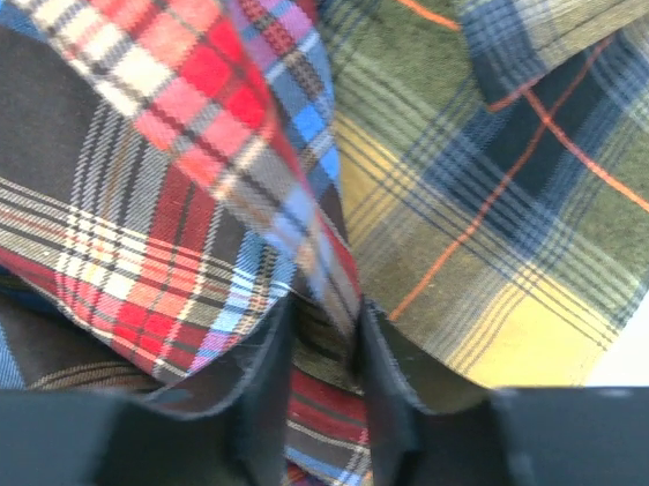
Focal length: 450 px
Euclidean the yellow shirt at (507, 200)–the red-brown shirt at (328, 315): 7.2cm
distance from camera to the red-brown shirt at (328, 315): 12.1cm
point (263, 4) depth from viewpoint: 10.9cm
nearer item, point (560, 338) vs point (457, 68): point (457, 68)
